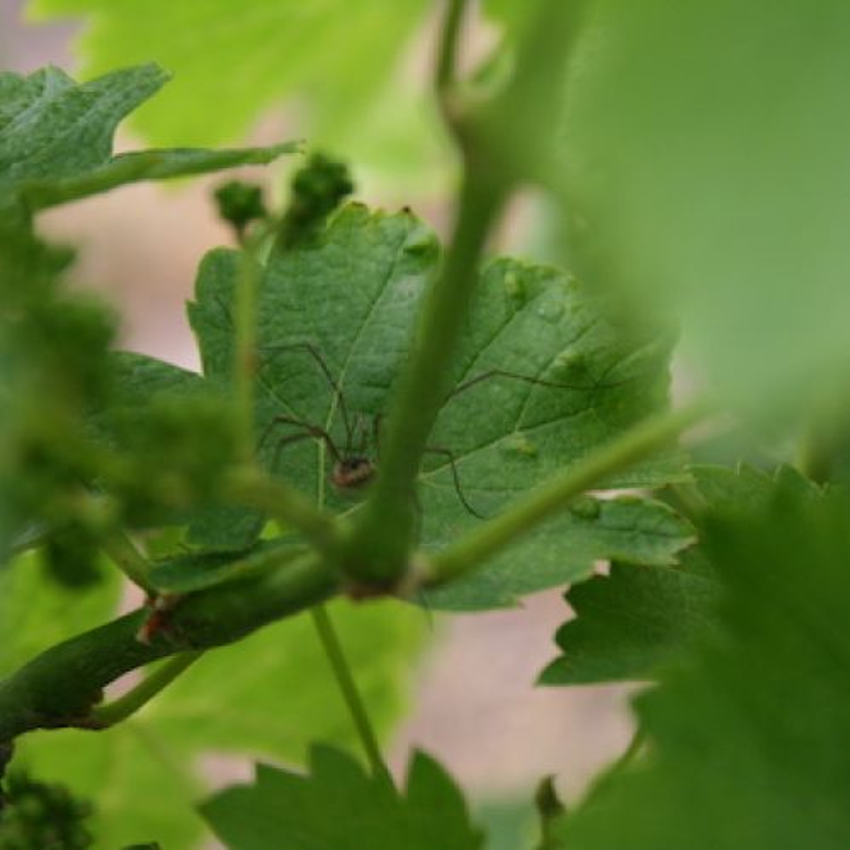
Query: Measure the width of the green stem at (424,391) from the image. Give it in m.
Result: 0.005
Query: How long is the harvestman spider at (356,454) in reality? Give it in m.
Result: 0.052
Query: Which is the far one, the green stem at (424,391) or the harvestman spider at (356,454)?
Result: harvestman spider
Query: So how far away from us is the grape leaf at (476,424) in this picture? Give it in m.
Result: 0.387
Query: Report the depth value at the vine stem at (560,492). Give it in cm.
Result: 30.9
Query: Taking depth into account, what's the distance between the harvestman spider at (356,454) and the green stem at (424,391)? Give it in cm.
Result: 8.6
